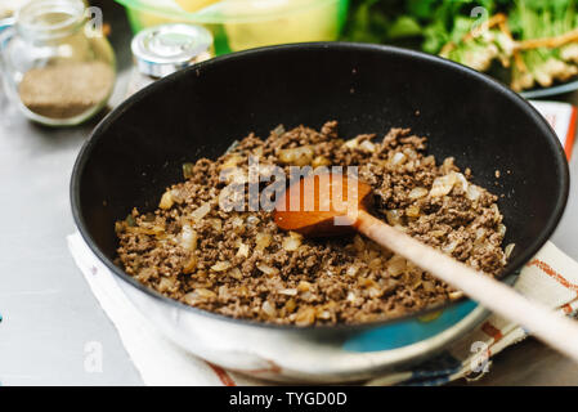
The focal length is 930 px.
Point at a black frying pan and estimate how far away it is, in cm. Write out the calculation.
Pixel: (314, 101)
Endpoints: (94, 131), (550, 128)
Span in pixels = √((550 - 94)² + (131 - 128)²) = 456 px
Actual span ≈ 27.2 cm
Distance = focal length · actual span / span in pixels = 930 · 27.2 / 456 = 55.5 cm
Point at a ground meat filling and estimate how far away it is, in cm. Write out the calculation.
Pixel: (301, 264)
Endpoints: (120, 252), (498, 218)
Span in pixels = √((498 - 120)² + (252 - 218)²) = 380 px
Actual span ≈ 21.2 cm
Distance = focal length · actual span / span in pixels = 930 · 21.2 / 380 = 51.9 cm
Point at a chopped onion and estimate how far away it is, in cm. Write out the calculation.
Pixel: (296, 156)
Endpoints: (278, 156), (313, 155)
Span in pixels = √((313 - 278)² + (156 - 155)²) = 35 px
Actual span ≈ 2.1 cm
Distance = focal length · actual span / span in pixels = 930 · 2.1 / 35 = 55.8 cm
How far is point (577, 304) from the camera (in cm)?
48.7
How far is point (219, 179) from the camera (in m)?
0.56
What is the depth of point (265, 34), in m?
0.62
